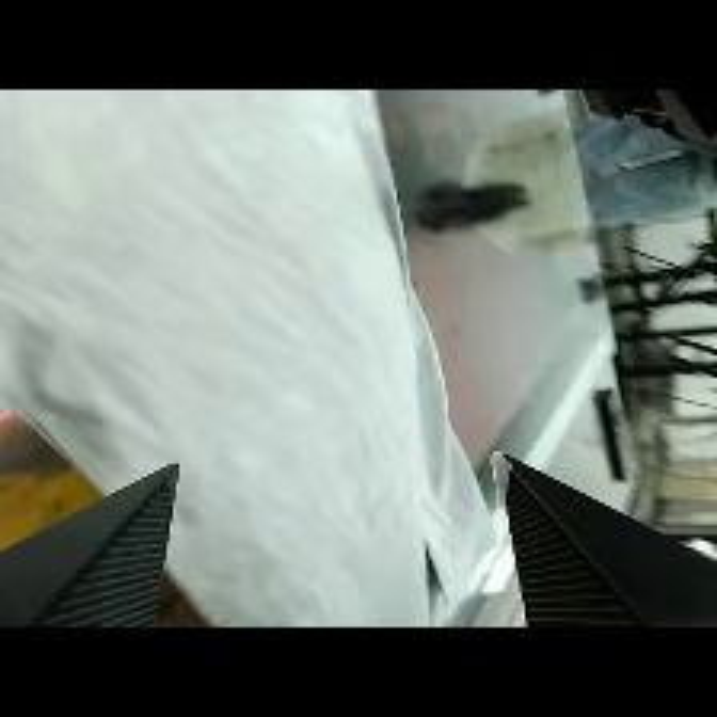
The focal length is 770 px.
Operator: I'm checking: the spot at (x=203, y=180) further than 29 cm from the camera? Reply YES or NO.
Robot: YES
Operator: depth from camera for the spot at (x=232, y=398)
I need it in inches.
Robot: 17 in
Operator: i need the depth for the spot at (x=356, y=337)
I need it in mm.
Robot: 538 mm
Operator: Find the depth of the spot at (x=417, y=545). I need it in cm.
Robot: 61 cm
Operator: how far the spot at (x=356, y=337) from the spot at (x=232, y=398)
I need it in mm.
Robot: 141 mm
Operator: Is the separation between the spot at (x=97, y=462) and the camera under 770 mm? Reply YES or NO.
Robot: YES
